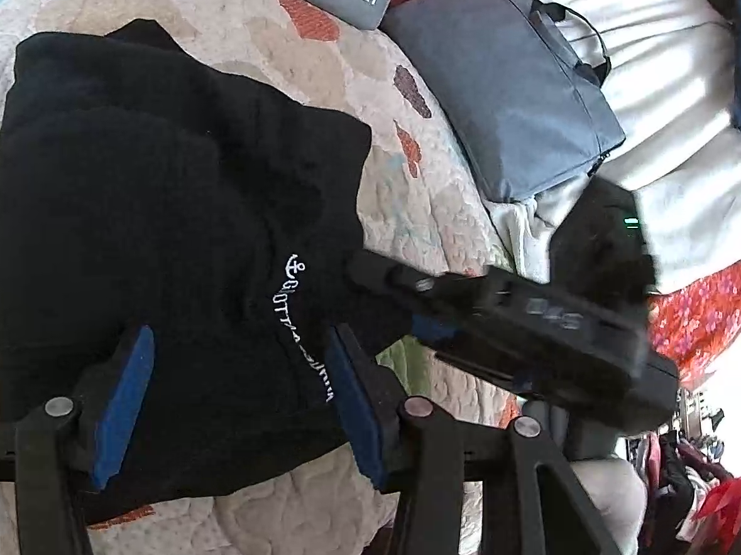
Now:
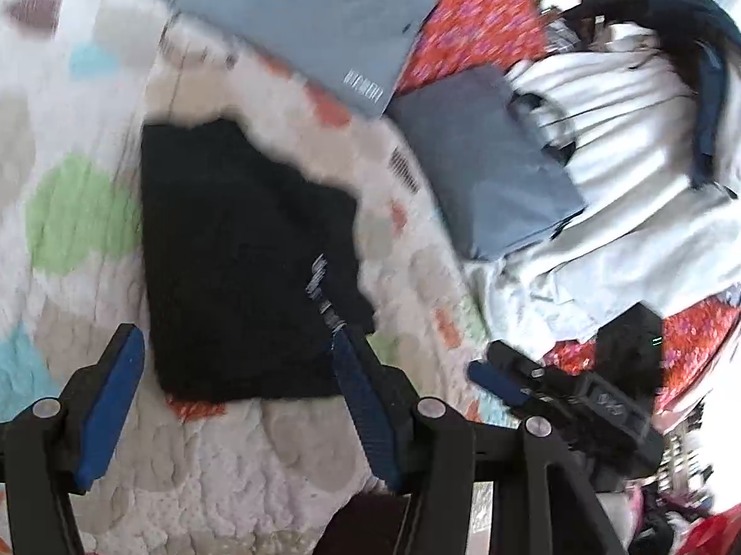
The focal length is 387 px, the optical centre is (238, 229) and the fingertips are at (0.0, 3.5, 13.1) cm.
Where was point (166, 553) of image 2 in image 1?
out of view
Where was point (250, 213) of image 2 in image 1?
[178, 173]
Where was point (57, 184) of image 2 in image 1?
out of view
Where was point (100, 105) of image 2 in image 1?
out of view
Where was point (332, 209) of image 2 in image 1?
[319, 147]
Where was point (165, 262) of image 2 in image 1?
[12, 280]
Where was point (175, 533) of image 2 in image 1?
out of view
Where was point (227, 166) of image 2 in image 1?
[138, 96]
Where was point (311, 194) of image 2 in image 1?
[284, 128]
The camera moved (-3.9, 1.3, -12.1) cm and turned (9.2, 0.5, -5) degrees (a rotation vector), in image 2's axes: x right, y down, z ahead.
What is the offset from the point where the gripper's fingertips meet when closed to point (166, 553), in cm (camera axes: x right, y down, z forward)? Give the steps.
Same point in image 1: out of view, so can't triangulate
Estimated depth ≈ 16.7 cm
Right of the camera ≈ -4.3 cm
Down from the camera ≈ 19.3 cm
From the fingertips = (right, down, depth) - fingertips = (-4.3, 19.3, 16.7) - (0.0, 3.5, 13.1) = (-4.3, 15.8, 3.6) cm
If I closed now, would that point be between the fingertips? no
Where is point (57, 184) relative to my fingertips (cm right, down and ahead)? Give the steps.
Same point in image 1: out of view, so can't triangulate
Estimated depth ≈ 25.0 cm
Right of the camera ≈ -12.7 cm
Down from the camera ≈ -3.2 cm
From the fingertips = (right, down, depth) - fingertips = (-12.7, -3.2, 25.0) - (0.0, 3.5, 13.1) = (-12.7, -6.7, 11.9) cm
If I closed now, would that point be between the fingertips? no
